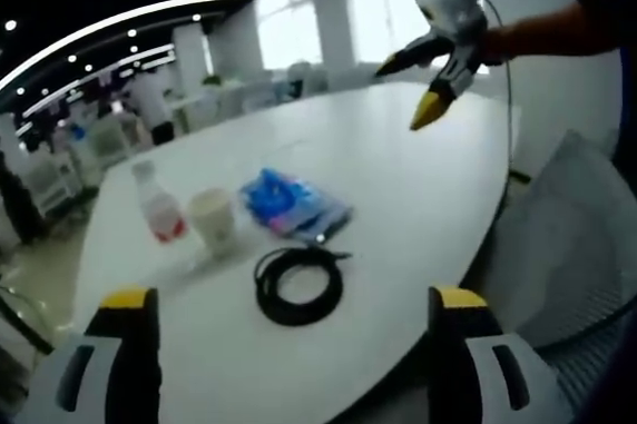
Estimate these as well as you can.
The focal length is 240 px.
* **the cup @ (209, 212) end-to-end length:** 10.1 cm
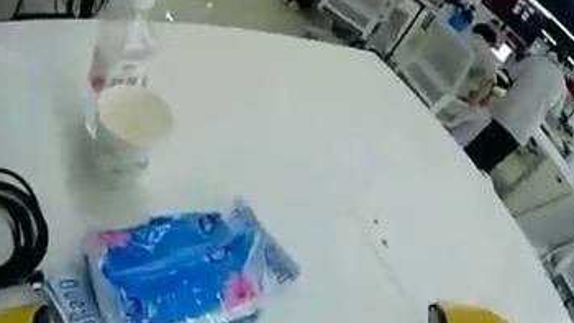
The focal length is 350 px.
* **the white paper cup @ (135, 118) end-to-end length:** 9.0 cm
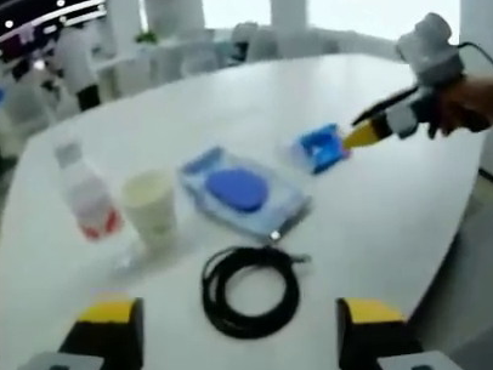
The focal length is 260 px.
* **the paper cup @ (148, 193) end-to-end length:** 9.6 cm
